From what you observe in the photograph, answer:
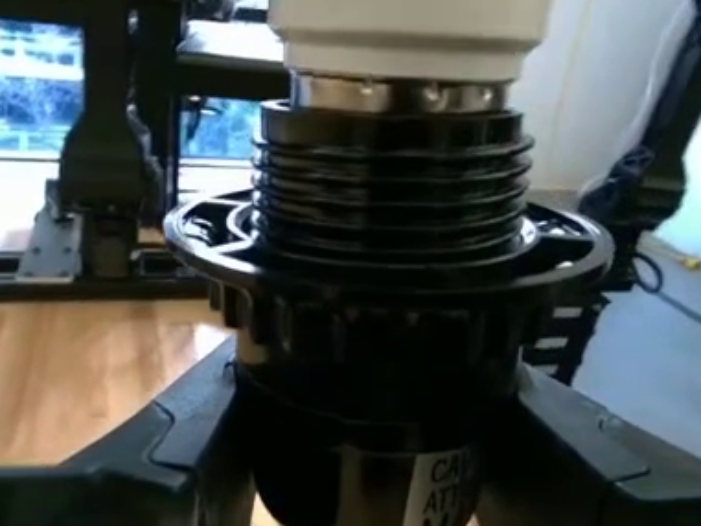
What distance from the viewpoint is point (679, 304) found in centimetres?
241.4

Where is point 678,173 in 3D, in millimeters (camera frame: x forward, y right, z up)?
(724, 374, 103)

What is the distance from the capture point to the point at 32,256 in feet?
1.85

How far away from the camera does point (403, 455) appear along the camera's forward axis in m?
0.08

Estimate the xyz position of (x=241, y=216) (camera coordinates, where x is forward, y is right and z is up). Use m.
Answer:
(0.089, -0.017, 0.007)

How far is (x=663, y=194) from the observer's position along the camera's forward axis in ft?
2.39

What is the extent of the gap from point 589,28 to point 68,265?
103.46 inches

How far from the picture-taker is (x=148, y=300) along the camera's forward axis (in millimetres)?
567

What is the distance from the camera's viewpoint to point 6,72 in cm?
269.8

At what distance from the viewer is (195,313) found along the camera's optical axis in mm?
561

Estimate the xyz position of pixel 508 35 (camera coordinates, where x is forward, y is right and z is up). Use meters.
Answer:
(0.070, 0.018, 0.026)

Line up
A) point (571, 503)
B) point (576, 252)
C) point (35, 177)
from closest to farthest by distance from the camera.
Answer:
point (571, 503), point (576, 252), point (35, 177)

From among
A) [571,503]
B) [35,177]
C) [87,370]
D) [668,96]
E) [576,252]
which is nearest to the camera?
[571,503]

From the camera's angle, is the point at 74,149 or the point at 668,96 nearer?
the point at 74,149

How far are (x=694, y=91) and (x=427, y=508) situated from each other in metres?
0.73

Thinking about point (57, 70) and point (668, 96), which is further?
point (57, 70)

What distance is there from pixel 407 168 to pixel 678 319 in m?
2.52

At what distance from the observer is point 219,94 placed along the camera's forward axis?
2.754ft

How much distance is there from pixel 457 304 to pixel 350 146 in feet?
0.07

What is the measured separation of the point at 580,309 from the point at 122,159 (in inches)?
22.00

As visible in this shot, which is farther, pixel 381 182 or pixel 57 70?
pixel 57 70

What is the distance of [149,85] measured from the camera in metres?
0.78
